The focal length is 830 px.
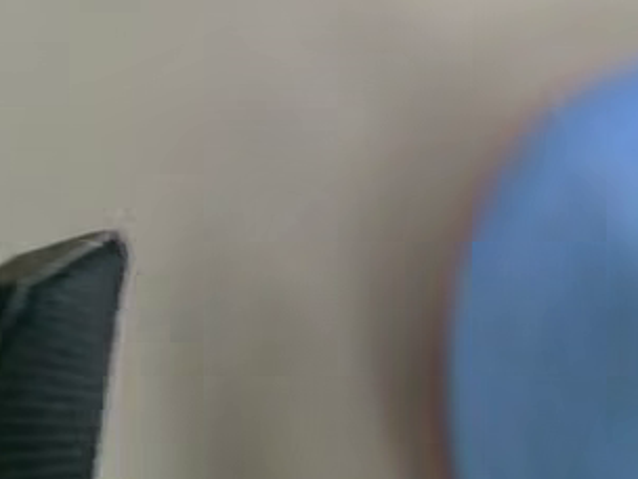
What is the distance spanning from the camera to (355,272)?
0.583 ft

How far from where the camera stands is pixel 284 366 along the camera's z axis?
16.3cm

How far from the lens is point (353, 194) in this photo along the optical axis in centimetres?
18.7

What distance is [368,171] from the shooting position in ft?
0.628

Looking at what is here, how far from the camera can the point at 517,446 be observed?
6.11 inches

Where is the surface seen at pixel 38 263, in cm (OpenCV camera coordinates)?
(-2.8, 0.2, 8.4)

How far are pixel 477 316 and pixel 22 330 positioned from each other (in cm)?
10.9

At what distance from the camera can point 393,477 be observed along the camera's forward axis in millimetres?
158

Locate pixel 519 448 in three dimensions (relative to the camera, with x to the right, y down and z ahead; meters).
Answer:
(0.037, 0.038, 0.155)

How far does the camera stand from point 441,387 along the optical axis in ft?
0.553

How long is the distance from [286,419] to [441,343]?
3.7 centimetres

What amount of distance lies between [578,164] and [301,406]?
3.29 inches

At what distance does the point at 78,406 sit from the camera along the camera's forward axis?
83 mm

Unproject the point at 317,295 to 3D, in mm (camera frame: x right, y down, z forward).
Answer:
(0, 11, 173)

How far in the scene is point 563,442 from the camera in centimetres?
15.9

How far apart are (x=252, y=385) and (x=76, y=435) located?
7.8 cm
